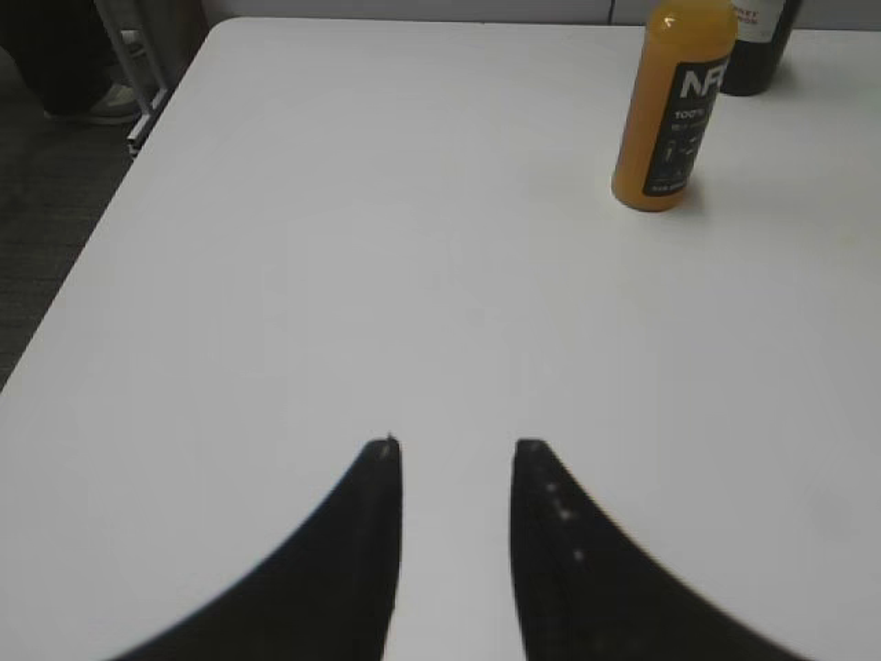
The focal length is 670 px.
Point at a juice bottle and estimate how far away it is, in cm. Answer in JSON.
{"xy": [675, 103], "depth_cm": 43.7}
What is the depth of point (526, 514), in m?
0.101
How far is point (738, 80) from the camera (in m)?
0.596
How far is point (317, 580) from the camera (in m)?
0.076
